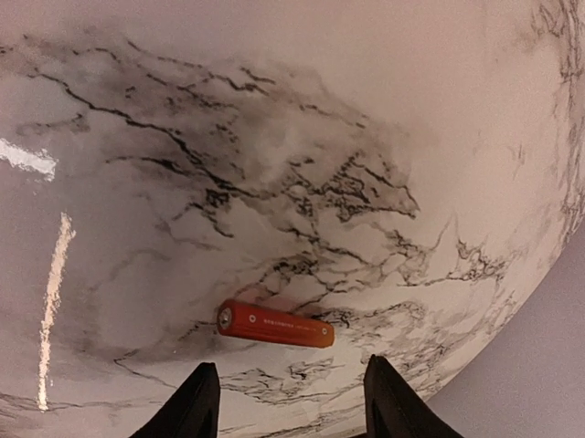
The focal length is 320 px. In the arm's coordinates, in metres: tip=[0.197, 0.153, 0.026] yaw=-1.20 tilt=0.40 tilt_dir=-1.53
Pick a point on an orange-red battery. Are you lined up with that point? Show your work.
Orange-red battery: at (240, 319)
Going straight down, the gripper lands at: (274, 336)
Error right in the picture: about -0.012 m
Error up in the picture: about 0.023 m
Picture right, in the arm's axes = (cos(yaw), sin(yaw)) = (cos(-1.20), sin(-1.20)) = (0.362, -0.932)
Picture up, in the arm's axes = (-sin(yaw), cos(yaw)) = (0.932, 0.362)
Move = error right * picture right + error up * picture up = -0.012 * (0.362, -0.932) + 0.023 * (0.932, 0.362) = (0.017, 0.020) m
New position = tip + move = (0.197, 0.153) + (0.017, 0.020) = (0.214, 0.173) m
Distance to move = sqrt(0.017^2 + 0.020^2) = 0.026 m
Lined up (within 0.02 m)? 0.026 >= 0.02, so no
